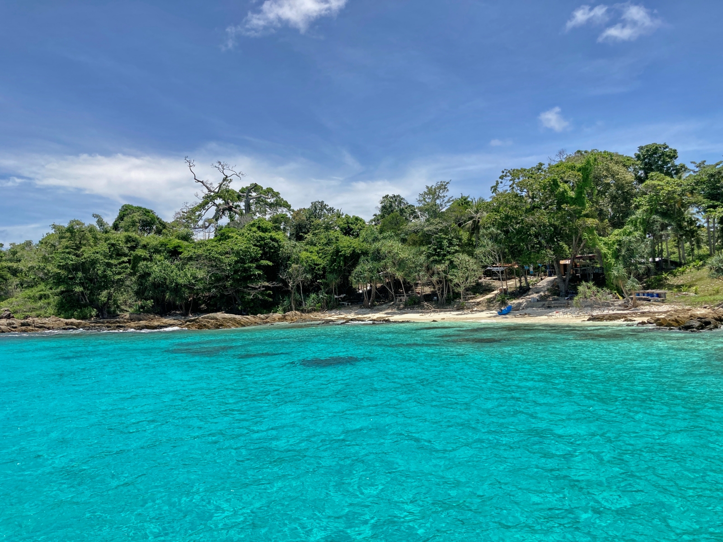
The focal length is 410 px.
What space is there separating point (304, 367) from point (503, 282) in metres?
32.1

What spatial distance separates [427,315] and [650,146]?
29.7m

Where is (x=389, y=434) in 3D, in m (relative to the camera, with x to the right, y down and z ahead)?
(0.63, 3.65, 9.08)

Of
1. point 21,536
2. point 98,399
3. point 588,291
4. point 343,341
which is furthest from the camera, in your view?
point 588,291

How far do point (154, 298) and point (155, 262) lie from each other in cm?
526

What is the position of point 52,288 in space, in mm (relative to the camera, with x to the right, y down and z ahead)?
(-31926, 1845, 42031)

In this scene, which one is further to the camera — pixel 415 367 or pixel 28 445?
pixel 415 367

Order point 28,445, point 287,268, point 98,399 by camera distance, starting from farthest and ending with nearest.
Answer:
1. point 287,268
2. point 98,399
3. point 28,445

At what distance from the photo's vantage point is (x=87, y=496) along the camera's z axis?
22.3 feet

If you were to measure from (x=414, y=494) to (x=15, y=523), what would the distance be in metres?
6.02

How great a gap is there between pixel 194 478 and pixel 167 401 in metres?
6.07

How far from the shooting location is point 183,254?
4391 centimetres

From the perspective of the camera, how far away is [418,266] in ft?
122

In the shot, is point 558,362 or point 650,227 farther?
point 650,227

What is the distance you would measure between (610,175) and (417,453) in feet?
127

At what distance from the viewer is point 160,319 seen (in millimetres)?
43000

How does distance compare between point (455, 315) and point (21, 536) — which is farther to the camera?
point (455, 315)

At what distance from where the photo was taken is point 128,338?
3156cm

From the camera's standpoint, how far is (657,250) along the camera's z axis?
4506 cm

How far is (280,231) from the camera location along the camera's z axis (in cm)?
4972

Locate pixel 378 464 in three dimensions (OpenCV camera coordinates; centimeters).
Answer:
(33, 362, 761)

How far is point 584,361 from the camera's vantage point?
15.5 meters

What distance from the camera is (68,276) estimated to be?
136ft
